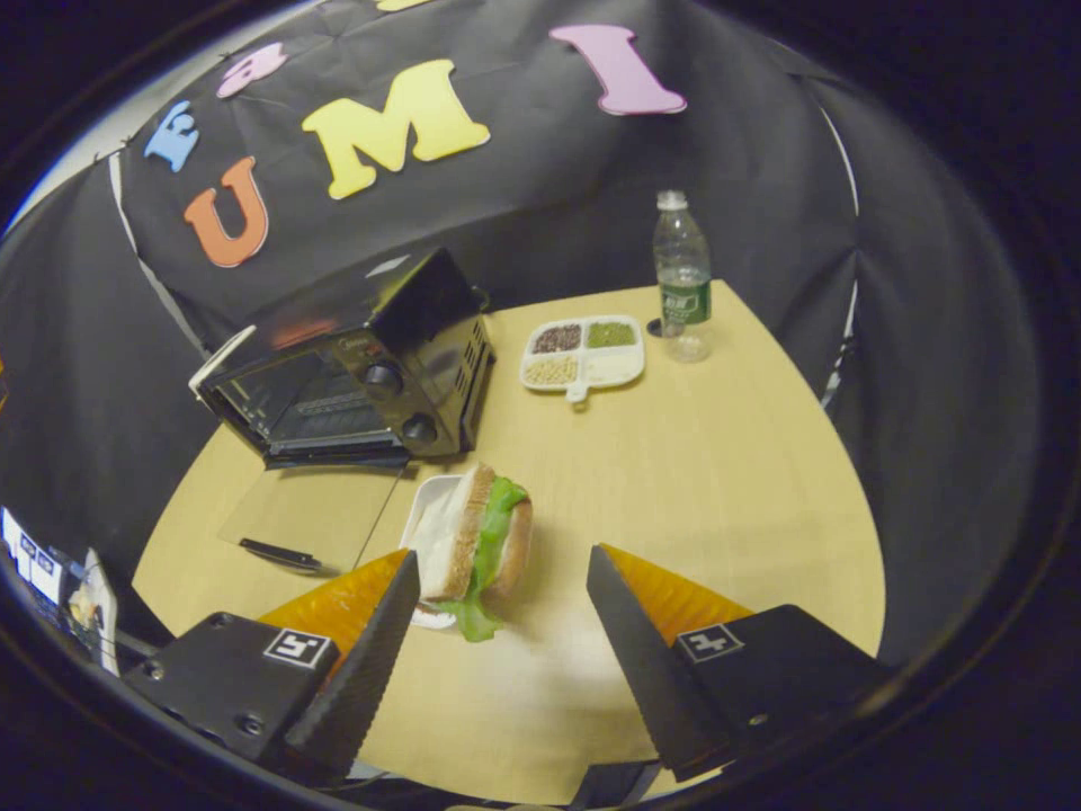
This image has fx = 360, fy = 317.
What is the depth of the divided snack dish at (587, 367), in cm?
46.5
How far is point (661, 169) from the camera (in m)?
0.431
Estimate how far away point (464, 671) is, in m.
0.211
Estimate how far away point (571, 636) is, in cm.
21.3
